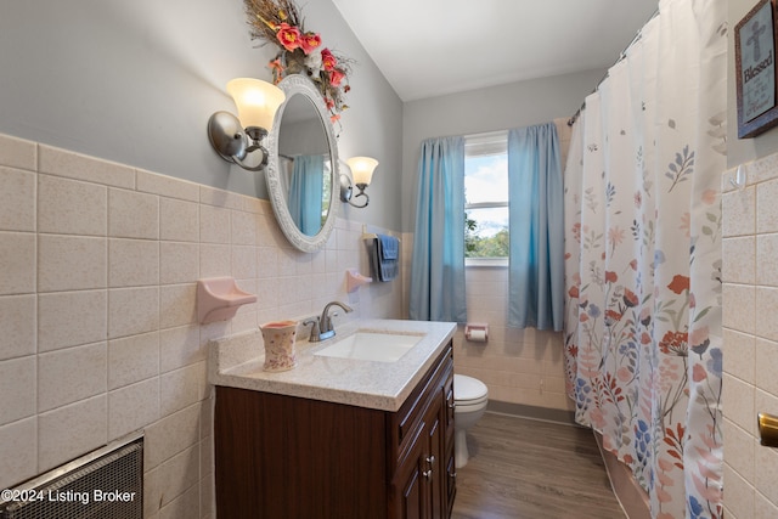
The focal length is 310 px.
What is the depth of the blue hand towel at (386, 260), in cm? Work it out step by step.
Endpoints: (384, 233), (384, 282)
Real size ≈ 31.3 cm
Size in the image = 282 - 233 = 49 px
Distance from the camera = focal length × real size / size in the image = 310 × 31.3 / 49 = 198.0 cm
